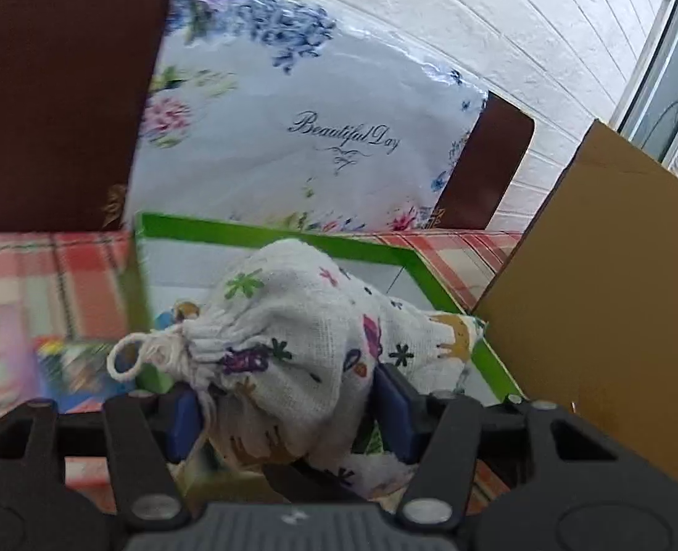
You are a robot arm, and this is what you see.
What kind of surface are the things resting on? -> They are on a surface covered with a red and cream plaid cloth.
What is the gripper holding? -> It is holding a white cloth drawstring bag with a colourful printed pattern.
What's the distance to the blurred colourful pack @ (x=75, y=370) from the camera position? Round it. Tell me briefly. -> Looks like 23 centimetres.
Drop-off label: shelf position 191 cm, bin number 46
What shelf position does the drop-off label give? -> The label gives a shelf position of 191 cm.
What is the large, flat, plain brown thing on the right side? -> It looks like a piece of cardboard, perhaps a box flap.
